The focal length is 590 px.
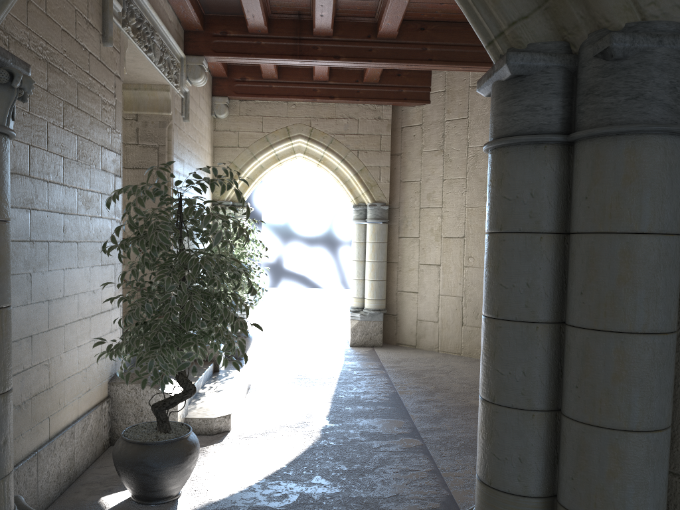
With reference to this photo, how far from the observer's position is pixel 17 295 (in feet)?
7.98

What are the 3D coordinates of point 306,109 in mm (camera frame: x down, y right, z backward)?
(-2071, -401, -7035)

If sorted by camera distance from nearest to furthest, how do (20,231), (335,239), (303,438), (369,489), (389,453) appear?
(20,231) → (369,489) → (389,453) → (303,438) → (335,239)

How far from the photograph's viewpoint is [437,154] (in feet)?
22.7

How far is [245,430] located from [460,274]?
3653mm

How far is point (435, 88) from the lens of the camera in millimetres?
6901

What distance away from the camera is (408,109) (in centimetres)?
717

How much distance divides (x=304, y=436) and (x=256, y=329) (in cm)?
483

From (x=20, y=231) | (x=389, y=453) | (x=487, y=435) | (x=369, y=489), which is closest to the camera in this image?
(x=487, y=435)

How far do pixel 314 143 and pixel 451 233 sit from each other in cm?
196

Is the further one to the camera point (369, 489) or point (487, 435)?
point (369, 489)

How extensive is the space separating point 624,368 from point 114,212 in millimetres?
3076

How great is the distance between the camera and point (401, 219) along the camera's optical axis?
7294mm

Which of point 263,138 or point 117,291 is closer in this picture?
point 117,291

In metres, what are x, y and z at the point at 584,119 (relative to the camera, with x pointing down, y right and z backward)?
(-0.39, 0.59, -1.43)

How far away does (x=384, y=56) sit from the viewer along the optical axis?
17.9 feet

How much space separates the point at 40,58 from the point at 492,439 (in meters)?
2.45

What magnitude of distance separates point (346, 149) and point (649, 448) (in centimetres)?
607

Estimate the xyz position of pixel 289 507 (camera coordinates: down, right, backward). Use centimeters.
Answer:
(106, -24, -279)

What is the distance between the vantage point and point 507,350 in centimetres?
156

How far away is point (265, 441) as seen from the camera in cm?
369

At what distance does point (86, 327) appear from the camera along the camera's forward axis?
10.4 feet

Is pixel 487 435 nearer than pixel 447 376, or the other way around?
pixel 487 435
